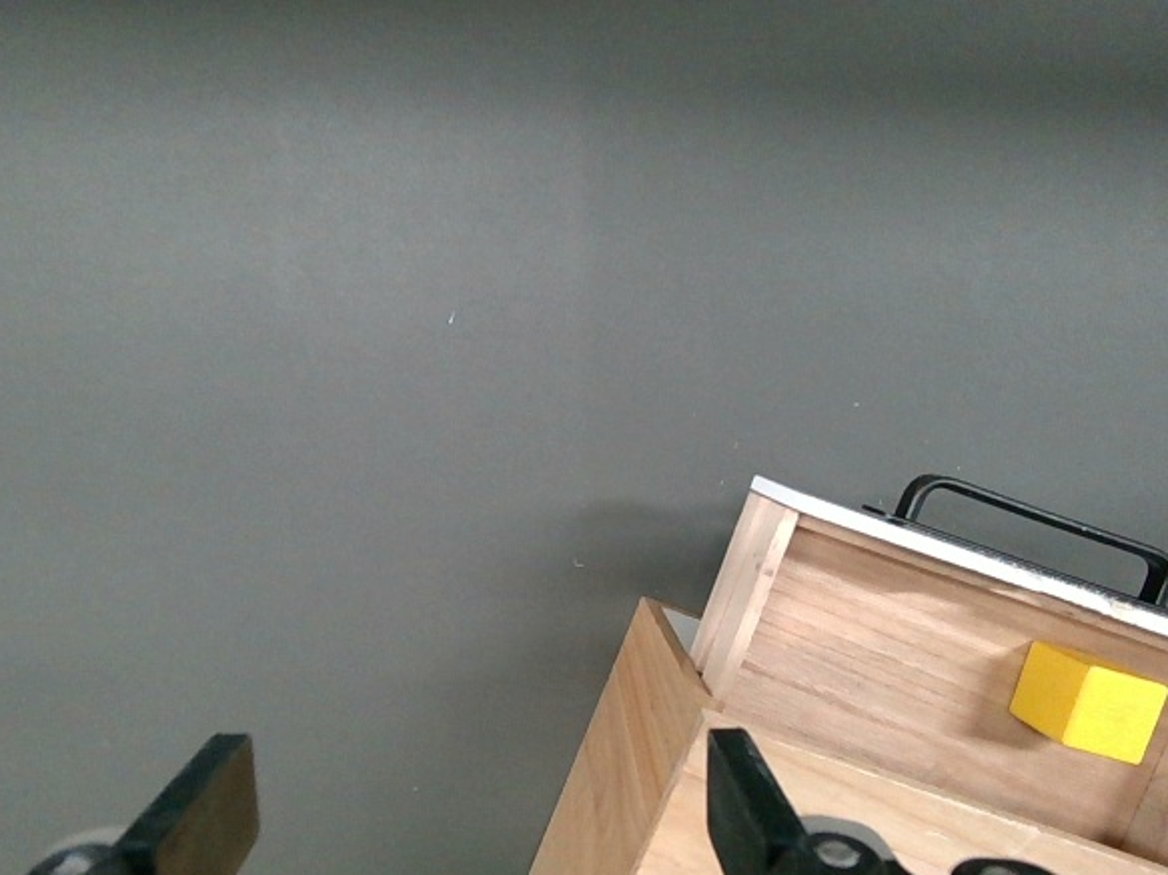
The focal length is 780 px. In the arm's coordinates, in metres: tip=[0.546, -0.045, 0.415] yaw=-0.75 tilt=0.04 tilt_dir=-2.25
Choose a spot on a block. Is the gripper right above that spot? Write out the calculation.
Block: at (1076, 699)
Going straight down, the gripper lands at: (518, 496)
Gap right in the image ≈ 0.327 m
Gap up in the image ≈ -0.104 m
Image right, in the arm's axes = (cos(yaw), sin(yaw)) = (cos(-0.75), sin(-0.75)) = (0.732, -0.682)
Image up, in the arm's axes = (-sin(yaw), cos(yaw)) = (0.682, 0.732)
Move = gap right * image right + gap up * image up = 0.327 * (0.732, -0.682) + (-0.104) * (0.682, 0.732) = (0.168, -0.299) m
Goal = tip + move = (0.546, -0.045) + (0.168, -0.299) = (0.714, -0.344) m
Length of the move = sqrt(0.168^2 + (-0.299)^2) = 0.343 m
Lined up (within 0.02 m)? 0.343 >= 0.02, so no
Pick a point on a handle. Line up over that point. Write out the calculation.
Handle: at (930, 481)
Going straight down, the gripper lands at: (518, 496)
Gap right in the image ≈ 0.258 m
Gap up in the image ≈ 0.020 m
Image right, in the arm's axes = (cos(yaw), sin(yaw)) = (cos(-0.75), sin(-0.75)) = (0.732, -0.682)
Image up, in the arm's axes = (-sin(yaw), cos(yaw)) = (0.682, 0.732)
Move = gap right * image right + gap up * image up = 0.258 * (0.732, -0.682) + 0.020 * (0.682, 0.732) = (0.202, -0.161) m
Goal = tip + move = (0.546, -0.045) + (0.202, -0.161) = (0.748, -0.206) m
Length of the move = sqrt(0.202^2 + (-0.161)^2) = 0.258 m
Already lined up (within 0.02 m)? 0.258 >= 0.02, so no
